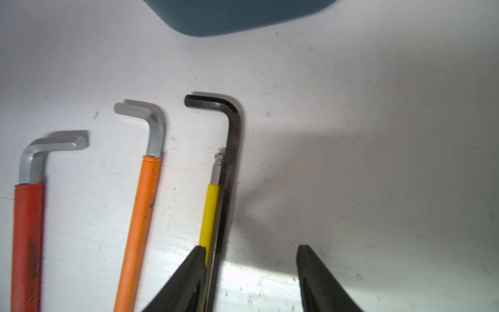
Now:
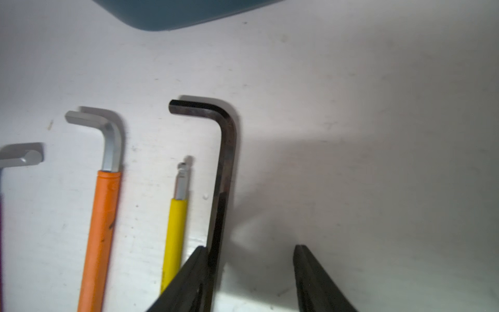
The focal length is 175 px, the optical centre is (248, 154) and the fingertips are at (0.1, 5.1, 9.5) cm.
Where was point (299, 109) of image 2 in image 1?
[320, 108]
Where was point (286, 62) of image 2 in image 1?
[310, 68]
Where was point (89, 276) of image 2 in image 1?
[132, 248]
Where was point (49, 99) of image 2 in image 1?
[97, 92]
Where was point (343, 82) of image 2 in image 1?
[359, 86]
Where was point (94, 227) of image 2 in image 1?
[138, 205]
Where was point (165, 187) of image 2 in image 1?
[201, 173]
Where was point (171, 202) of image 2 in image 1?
[208, 187]
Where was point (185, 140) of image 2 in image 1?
[220, 132]
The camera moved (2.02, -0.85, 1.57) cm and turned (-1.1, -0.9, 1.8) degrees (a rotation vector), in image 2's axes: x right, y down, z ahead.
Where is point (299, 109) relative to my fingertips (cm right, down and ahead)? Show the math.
Match in image 1: (320, 108)
Lens distortion: small
Corrected for the turn = (320, 108) rotated by (1.1, 0.9, -1.8) degrees = (322, 102)
Shift in x = 322 - 299 = 23 px
Pixels from centre = 322 - 248 = 74 px
Depth = (focal length × move right - pixels from centre × move ahead) / shift = (175 × 2.02 - 74 × 1.57) / 23 = (353.5 - 116.18) / 23 = 237.32 / 23 = 10.3 cm
Right of the camera = (x - centre x) × depth / focal length = (299 - 248) × 10.3 / 175 = 3.0 cm
Down from the camera = (y - centre y) × depth / focal length = (109 - 154) × 10.3 / 175 = -2.6 cm
Offset = (right, down, depth) - fingertips = (3.0, -2.6, 10.3) - (0.1, 5.1, 9.5) = (2.9, -7.7, 0.8) cm
Between the fingers? no
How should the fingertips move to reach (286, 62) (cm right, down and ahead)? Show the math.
Match in image 1: (310, 68)
Lens distortion: small
Corrected for the turn = (310, 68) rotated by (1.1, 0.9, -1.8) degrees = (311, 61)
Shift in x = 311 - 286 = 25 px
Pixels from centre = 311 - 248 = 63 px
Depth = (focal length × move right - pixels from centre × move ahead) / shift = (175 × 2.02 - 63 × 1.57) / 25 = (353.5 - 98.91) / 25 = 254.59 / 25 = 10.2 cm
Right of the camera ≈ 2.2 cm
Down from the camera ≈ -5.0 cm
Offset = (right, down, depth) - fingertips = (2.2, -5.0, 10.2) - (0.1, 5.1, 9.5) = (2.1, -10.1, 0.7) cm
Between the fingers? no
